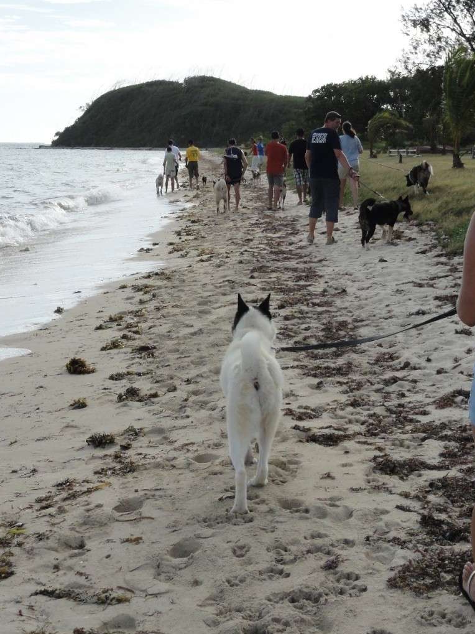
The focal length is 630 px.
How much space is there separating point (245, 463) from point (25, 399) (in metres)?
2.27

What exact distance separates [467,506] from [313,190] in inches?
336

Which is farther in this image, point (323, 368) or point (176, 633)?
point (323, 368)

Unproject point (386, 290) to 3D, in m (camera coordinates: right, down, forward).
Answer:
(1.92, -0.35, 8.20)

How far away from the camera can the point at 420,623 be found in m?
2.57

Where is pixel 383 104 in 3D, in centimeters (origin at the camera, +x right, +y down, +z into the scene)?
(1240, -1795, 5365)

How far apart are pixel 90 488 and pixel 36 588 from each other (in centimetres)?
97

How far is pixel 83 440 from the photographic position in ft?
15.1

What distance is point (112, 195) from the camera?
27.9 m

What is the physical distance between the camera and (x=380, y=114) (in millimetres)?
36935

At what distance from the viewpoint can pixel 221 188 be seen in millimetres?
18087

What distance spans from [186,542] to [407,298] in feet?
16.9

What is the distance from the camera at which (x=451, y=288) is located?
25.4 feet

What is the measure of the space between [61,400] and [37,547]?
2202 millimetres

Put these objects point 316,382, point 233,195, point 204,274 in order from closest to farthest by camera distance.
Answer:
point 316,382 < point 204,274 < point 233,195

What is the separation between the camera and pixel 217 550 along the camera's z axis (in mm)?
3193

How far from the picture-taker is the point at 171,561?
313 cm

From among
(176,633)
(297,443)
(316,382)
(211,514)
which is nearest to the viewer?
(176,633)

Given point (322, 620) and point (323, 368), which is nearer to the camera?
point (322, 620)

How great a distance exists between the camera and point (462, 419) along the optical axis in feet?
14.6

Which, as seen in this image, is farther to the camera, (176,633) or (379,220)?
(379,220)

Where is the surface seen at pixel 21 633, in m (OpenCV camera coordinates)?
(-0.89, 1.31, 2.63)

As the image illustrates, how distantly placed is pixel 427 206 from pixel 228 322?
7.35m
